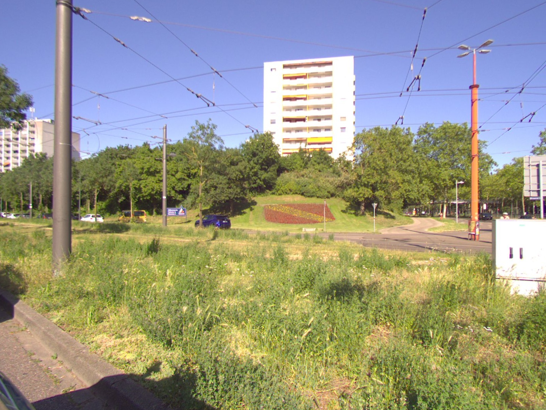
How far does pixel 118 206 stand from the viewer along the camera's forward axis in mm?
64842

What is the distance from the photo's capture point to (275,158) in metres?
53.1

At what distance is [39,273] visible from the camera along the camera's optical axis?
729 cm

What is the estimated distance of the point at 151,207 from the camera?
2447 inches

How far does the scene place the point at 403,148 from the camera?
71.4m

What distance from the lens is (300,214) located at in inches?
1842

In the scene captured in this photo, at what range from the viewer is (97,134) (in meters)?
24.0

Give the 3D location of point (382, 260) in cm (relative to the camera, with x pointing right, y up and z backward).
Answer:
(291, -144, -937)

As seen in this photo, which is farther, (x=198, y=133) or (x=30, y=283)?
(x=198, y=133)

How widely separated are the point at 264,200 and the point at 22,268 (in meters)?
45.6

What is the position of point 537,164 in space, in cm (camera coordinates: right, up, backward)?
(2169, 325, -2850)

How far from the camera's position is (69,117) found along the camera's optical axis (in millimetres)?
7360

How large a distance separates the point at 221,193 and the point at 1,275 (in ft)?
121

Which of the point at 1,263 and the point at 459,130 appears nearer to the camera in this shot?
the point at 1,263

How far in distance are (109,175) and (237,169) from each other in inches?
570

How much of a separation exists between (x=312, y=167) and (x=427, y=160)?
2819 centimetres

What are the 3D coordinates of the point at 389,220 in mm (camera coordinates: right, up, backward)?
(16114, -2096, -48751)

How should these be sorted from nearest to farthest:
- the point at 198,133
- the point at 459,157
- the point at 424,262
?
1. the point at 424,262
2. the point at 198,133
3. the point at 459,157

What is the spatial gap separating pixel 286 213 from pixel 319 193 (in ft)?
26.0

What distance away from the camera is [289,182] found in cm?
5474

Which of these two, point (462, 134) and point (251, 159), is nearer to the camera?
point (251, 159)

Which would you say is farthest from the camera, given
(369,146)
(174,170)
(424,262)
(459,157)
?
(459,157)

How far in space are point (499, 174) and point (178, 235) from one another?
78177mm
